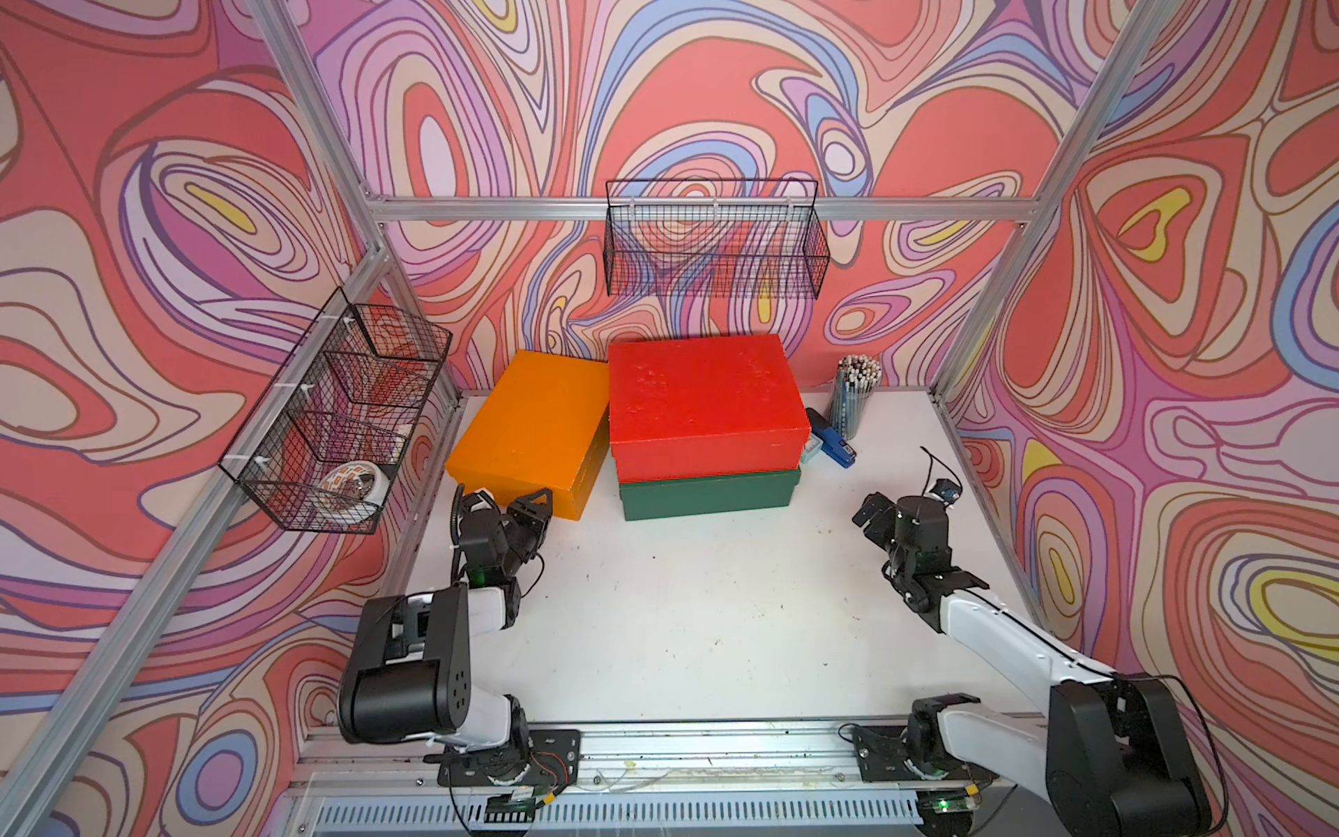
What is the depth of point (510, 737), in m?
0.652
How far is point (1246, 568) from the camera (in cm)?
59.8
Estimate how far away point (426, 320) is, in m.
1.093
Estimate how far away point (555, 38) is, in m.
0.745
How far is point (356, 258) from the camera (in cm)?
90.2
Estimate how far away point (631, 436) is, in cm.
84.7
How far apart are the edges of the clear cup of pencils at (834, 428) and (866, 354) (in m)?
0.168
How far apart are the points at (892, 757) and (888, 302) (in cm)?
84.6
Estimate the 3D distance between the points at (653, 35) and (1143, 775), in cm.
101.7
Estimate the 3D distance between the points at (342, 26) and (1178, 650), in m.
1.427
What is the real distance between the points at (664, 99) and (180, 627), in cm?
95.8
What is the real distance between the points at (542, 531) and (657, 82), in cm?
72.5
